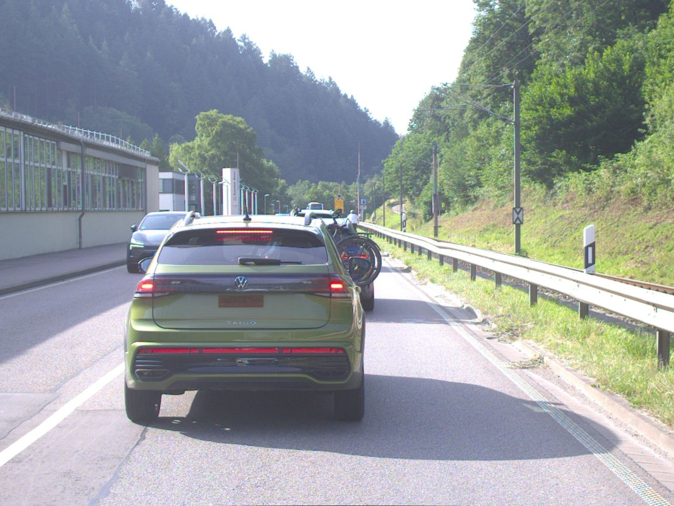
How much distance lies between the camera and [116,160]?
199ft

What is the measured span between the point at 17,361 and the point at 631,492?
823cm

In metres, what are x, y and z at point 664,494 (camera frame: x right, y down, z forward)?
(1.80, 1.32, 7.95)

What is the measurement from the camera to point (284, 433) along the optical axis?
9631 mm

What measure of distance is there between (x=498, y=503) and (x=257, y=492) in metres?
1.31

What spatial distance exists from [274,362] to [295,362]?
0.13 metres

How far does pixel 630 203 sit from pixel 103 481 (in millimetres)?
61100

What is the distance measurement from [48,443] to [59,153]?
39.4 metres

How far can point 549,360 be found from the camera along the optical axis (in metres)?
14.8

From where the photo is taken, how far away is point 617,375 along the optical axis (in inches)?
491

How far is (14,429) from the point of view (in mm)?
10150

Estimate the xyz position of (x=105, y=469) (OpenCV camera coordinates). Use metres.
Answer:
(-1.44, 1.34, 9.01)

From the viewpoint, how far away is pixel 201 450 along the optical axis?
30.5ft

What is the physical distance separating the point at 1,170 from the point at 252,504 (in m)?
33.7

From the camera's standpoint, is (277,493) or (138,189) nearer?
(277,493)

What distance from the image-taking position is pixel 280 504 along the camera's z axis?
7586 millimetres

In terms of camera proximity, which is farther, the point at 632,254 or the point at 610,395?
the point at 632,254

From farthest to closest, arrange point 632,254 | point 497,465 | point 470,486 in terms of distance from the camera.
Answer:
point 632,254 → point 497,465 → point 470,486

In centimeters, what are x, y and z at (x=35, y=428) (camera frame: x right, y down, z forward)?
(-211, 122, 1010)

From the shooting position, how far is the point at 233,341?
9.51 meters

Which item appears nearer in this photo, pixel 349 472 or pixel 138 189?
pixel 349 472

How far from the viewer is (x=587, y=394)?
40.9ft

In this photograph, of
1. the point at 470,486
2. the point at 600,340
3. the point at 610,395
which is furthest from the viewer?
the point at 600,340
